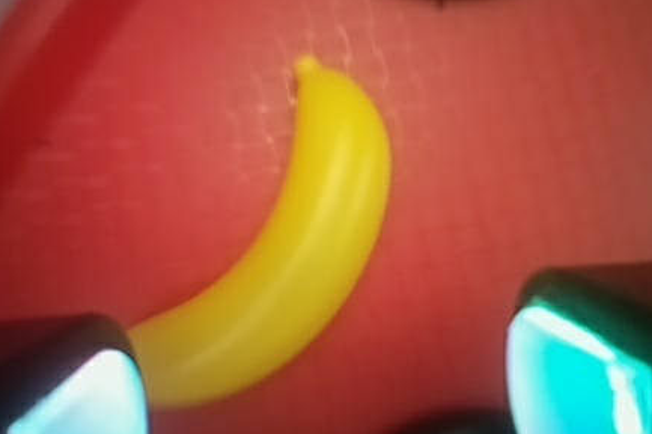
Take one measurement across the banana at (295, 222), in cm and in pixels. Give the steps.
True size ≈ 8.0 cm
Opposite edges: (182, 406), (370, 101)
Size in pixels = sqrt((370 - 182)^2 + (406 - 101)^2) = 358 px
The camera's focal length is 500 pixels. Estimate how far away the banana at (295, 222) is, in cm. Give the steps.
Distance = focal length * true size / size in pixels = 500 * 8.0 / 358 = 11.2 cm
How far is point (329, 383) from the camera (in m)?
0.123
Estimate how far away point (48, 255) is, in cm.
11.8
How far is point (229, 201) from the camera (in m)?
0.122
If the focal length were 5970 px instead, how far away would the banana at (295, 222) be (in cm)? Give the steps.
Distance = focal length * true size / size in pixels = 5970 * 8.0 / 358 = 133.4 cm
